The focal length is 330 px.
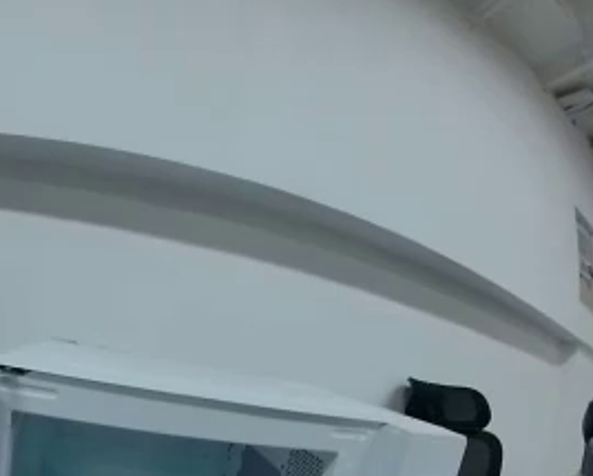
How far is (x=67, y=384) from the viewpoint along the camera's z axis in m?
0.17

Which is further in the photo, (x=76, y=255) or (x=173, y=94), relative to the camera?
(x=173, y=94)

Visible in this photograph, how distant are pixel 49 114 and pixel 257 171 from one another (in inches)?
22.18

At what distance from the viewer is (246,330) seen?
995 millimetres

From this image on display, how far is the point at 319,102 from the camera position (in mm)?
1145

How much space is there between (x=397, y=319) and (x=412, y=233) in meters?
0.32

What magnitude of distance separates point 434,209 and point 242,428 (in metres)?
1.23

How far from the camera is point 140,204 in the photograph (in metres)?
0.93

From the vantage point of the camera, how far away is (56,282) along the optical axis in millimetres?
748

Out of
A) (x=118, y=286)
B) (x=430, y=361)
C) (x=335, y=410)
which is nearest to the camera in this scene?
(x=335, y=410)

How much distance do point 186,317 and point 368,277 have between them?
66.8cm

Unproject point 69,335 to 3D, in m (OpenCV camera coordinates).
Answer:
(-0.592, 0.238, 0.728)

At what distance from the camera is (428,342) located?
4.518 ft

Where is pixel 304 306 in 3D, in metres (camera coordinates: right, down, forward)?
(0.030, 0.215, 1.113)

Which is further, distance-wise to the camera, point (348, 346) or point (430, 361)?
point (430, 361)

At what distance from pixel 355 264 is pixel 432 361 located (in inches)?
21.04

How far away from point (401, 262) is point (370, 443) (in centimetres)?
113.0

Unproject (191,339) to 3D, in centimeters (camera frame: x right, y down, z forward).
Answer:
(-28.6, 28.4, 90.2)

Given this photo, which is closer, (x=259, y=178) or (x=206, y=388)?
(x=206, y=388)

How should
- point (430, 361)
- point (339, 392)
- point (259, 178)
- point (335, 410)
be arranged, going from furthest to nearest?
point (430, 361)
point (339, 392)
point (259, 178)
point (335, 410)

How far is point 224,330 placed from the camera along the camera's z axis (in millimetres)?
959

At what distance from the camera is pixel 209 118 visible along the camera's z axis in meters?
0.93

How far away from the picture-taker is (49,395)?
0.530ft
